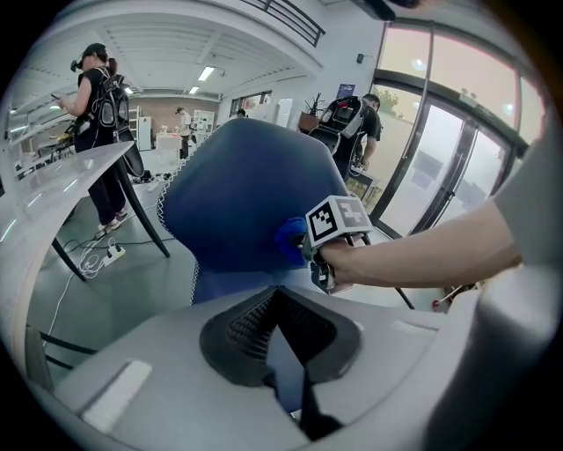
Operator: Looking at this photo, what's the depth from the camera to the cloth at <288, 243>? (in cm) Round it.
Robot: Approximately 34 centimeters.
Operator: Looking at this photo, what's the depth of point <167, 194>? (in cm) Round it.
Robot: Approximately 18 centimeters.
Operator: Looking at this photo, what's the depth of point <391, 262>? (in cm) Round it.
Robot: Approximately 13 centimeters.
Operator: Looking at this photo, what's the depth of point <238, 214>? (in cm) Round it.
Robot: Approximately 28 centimeters.
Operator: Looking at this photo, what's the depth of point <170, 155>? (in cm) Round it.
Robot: Approximately 280 centimeters.
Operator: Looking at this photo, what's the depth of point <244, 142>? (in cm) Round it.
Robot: Approximately 23 centimeters.
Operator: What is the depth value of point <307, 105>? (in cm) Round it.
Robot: Approximately 170 centimeters.
